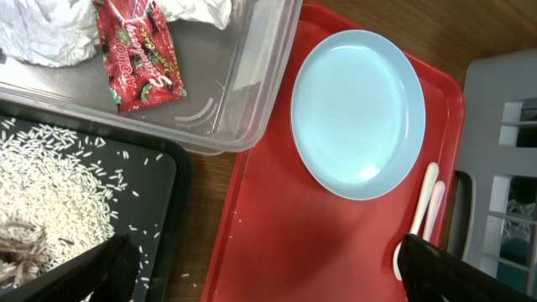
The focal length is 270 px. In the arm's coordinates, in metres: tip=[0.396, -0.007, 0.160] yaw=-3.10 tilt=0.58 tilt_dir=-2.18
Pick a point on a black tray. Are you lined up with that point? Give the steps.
Black tray: at (169, 197)
Going straight down, the gripper lands at: (200, 186)
Gap right in the picture ≈ -0.028 m
Gap up in the picture ≈ -0.008 m
Picture right, in the arm's axes = (cos(yaw), sin(yaw)) = (cos(-3.10), sin(-3.10)) = (-0.999, -0.042)
Picture up, in the arm's axes = (-sin(yaw), cos(yaw)) = (0.042, -0.999)
Move = gap right × picture right + gap up × picture up = -0.028 × (-0.999, -0.042) + (-0.008) × (0.042, -0.999) = (0.028, 0.009) m
Target = tip + move = (0.396, -0.007) + (0.028, 0.009) = (0.424, 0.002) m
Length of the move = √(0.028² + 0.009²) = 0.029 m
Lined up (within 0.02 m)? 0.029 ≥ 0.02, so no
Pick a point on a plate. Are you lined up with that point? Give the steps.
Plate: at (358, 113)
Going straight down, the gripper lands at: (200, 186)
Gap right in the picture ≈ 0.177 m
Gap up in the picture ≈ 0.078 m
Picture right, in the arm's axes = (cos(yaw), sin(yaw)) = (cos(-3.10), sin(-3.10)) = (-0.999, -0.042)
Picture up, in the arm's axes = (-sin(yaw), cos(yaw)) = (0.042, -0.999)
Move = gap right × picture right + gap up × picture up = 0.177 × (-0.999, -0.042) + 0.078 × (0.042, -0.999) = (-0.174, -0.085) m
Target = tip + move = (0.396, -0.007) + (-0.174, -0.085) = (0.222, -0.092) m
Length of the move = √((-0.174)² + (-0.085)²) = 0.194 m
Lined up (within 0.02 m)? 0.194 ≥ 0.02, so no
